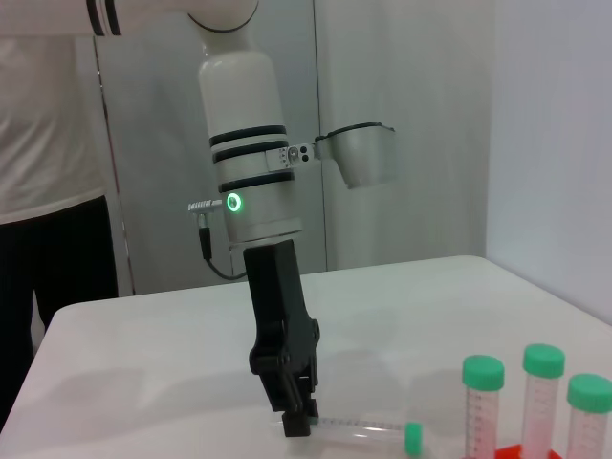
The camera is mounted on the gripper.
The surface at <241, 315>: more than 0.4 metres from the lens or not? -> yep
